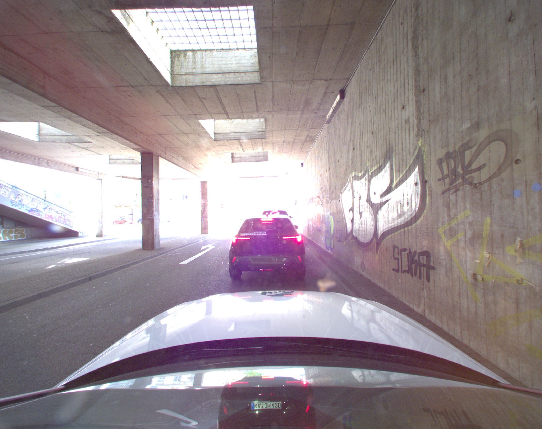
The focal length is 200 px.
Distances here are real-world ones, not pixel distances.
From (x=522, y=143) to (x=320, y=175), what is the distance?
23.3 ft

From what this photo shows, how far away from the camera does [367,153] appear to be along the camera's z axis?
14.4 feet

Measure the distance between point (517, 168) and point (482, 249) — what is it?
0.78 meters

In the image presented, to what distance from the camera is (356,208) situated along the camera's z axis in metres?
5.04

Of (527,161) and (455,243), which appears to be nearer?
(527,161)

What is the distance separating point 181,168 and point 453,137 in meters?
11.7

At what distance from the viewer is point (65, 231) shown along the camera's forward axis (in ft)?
51.1

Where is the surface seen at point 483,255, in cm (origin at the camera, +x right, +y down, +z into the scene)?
(205, 41, 199)

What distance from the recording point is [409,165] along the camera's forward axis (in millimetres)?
3022

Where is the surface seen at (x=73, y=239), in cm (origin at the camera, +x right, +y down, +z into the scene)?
(-1408, 180, 1418)

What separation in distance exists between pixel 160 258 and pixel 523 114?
8.66m

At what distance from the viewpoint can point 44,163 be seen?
1176 cm

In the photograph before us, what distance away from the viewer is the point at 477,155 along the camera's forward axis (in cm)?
203

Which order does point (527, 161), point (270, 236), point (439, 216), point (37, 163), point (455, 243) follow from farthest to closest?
point (37, 163) → point (270, 236) → point (439, 216) → point (455, 243) → point (527, 161)

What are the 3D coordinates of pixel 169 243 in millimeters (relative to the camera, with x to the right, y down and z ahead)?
(-5455, 1524, 10471)

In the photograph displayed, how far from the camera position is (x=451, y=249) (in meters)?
2.34

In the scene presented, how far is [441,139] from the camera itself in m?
2.44

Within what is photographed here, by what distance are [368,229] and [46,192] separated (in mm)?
21920

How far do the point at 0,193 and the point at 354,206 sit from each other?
55.0 feet

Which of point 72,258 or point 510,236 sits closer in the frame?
point 510,236

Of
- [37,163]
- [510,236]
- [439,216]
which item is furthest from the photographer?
[37,163]

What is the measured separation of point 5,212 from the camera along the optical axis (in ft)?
40.2
